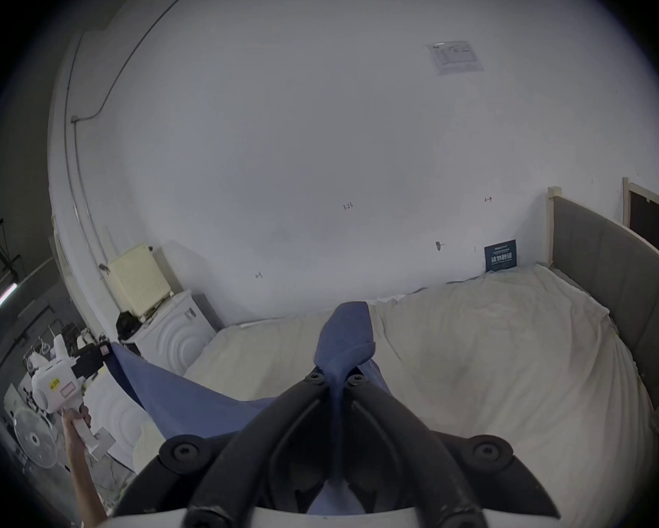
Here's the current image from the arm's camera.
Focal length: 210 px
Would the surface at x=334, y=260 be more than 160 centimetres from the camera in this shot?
No.
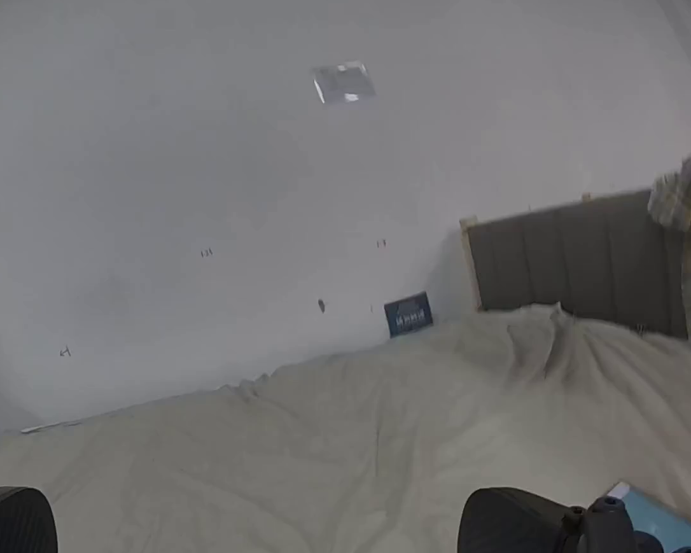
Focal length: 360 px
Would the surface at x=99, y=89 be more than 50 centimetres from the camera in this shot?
Yes.
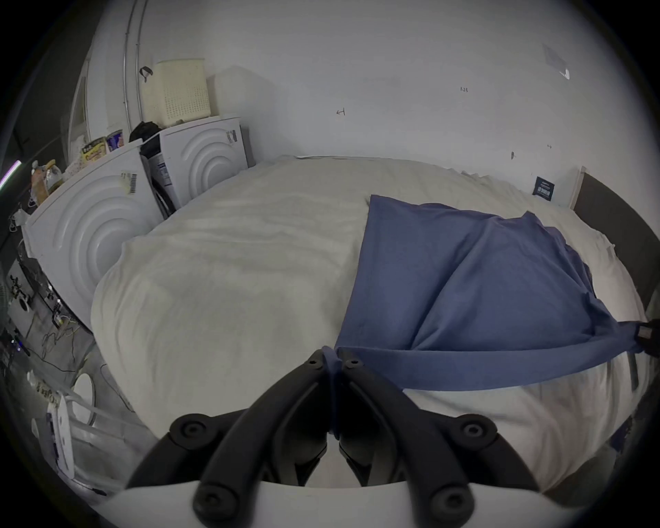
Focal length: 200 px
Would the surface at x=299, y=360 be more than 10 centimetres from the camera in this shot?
Yes.
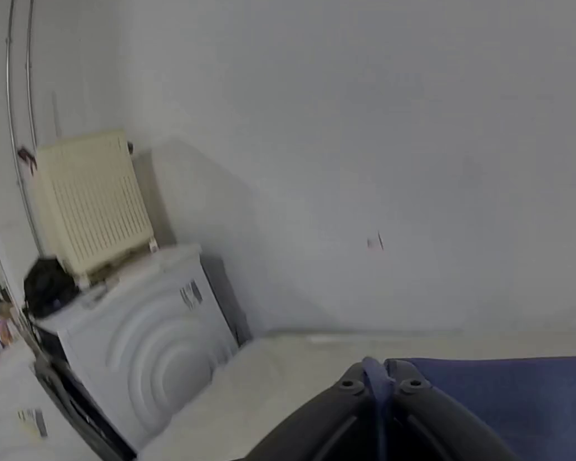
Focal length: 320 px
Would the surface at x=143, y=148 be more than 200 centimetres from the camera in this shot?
No.
